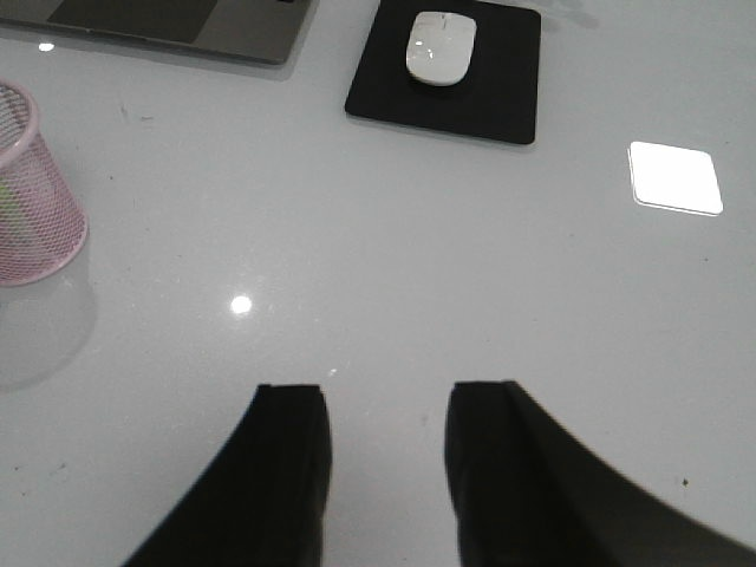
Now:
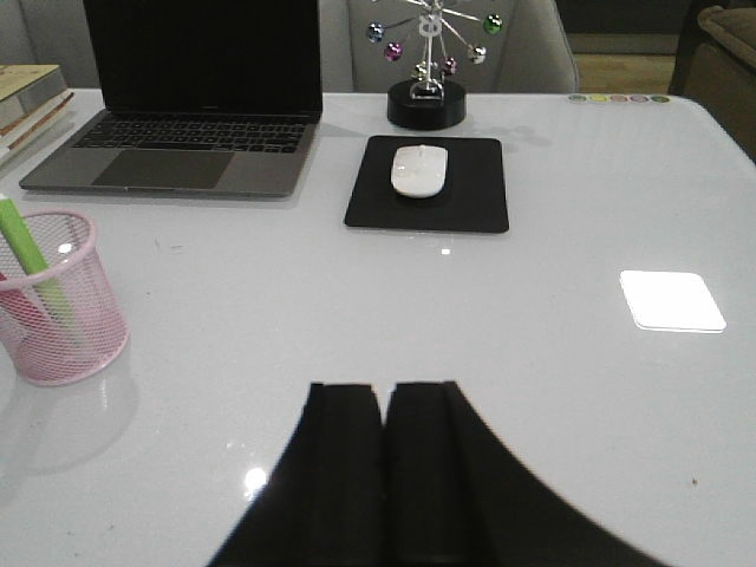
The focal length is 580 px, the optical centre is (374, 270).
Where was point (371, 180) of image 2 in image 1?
[381, 55]
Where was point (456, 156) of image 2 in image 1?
[486, 32]
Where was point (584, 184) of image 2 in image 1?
[629, 88]
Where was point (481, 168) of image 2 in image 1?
[513, 51]
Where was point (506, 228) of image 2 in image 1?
[532, 138]
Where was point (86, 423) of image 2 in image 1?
[38, 337]
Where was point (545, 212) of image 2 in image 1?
[579, 120]
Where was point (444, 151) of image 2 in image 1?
[473, 24]
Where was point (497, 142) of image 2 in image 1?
[537, 15]
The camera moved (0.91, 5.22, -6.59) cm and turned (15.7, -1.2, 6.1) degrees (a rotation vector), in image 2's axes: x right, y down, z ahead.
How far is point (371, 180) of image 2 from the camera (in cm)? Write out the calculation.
Match in image 1: (381, 55)
Lens distortion: small
Corrected for the turn = (381, 55) rotated by (-15.7, 1.2, -6.1) degrees = (379, 222)
Shift in y = 222 - 180 = 42 px
Pixels from centre = 222 - 270 = -48 px
Depth = (focal length * move down - pixels from centre * move ahead) / shift = (580 * 5.22 - (-48) * (-6.59)) / 42 = (3027.6 - 316.32) / 42 = 2711.28 / 42 = 64.6 cm
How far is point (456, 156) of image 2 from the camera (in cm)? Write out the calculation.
Match in image 1: (486, 32)
Lens distortion: small
Corrected for the turn = (486, 32) rotated by (-15.7, 1.2, -6.1) degrees = (474, 192)
Shift in y = 192 - 156 = 36 px
Pixels from centre = 192 - 270 = -78 px
Depth = (focal length * move down - pixels from centre * move ahead) / shift = (580 * 5.22 - (-78) * (-6.59)) / 36 = (3027.6 - 514.02) / 36 = 2513.58 / 36 = 69.8 cm
